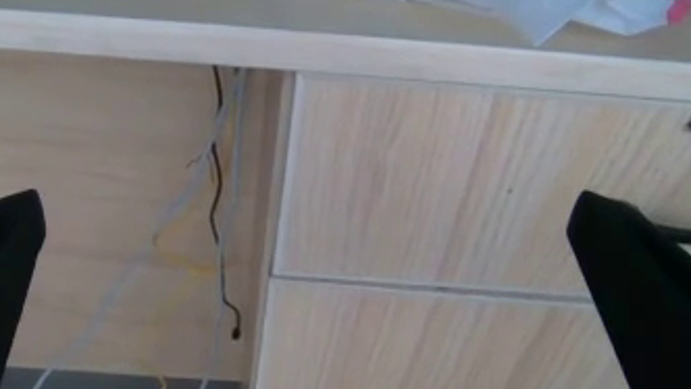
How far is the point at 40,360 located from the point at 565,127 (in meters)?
1.141

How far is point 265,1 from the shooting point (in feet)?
0.998

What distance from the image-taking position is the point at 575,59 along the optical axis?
29.9cm

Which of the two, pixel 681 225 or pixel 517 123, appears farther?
pixel 681 225

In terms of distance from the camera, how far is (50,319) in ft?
3.683

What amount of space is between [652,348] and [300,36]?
20.4cm

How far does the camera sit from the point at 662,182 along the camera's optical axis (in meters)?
0.350

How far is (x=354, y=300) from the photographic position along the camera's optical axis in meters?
0.397

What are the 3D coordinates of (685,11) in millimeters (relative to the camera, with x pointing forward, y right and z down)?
(323, 146, -79)

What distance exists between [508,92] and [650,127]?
0.070 metres

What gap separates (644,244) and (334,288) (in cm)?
27.9

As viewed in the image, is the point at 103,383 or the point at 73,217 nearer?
the point at 73,217

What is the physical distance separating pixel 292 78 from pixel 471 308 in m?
0.180

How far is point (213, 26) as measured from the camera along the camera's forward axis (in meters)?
0.278

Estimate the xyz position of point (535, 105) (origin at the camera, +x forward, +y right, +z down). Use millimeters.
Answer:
(316, 82, -39)

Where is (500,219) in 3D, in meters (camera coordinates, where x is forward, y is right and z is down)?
(0.361, 0.077, 0.013)

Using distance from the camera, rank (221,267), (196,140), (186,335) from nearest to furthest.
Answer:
(196,140) → (221,267) → (186,335)

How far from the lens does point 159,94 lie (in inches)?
33.67

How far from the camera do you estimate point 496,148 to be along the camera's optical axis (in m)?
0.332

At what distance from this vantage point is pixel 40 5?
276 millimetres

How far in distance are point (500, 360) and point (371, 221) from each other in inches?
5.83

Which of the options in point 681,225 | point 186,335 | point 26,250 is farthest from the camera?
point 186,335

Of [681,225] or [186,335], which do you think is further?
[186,335]
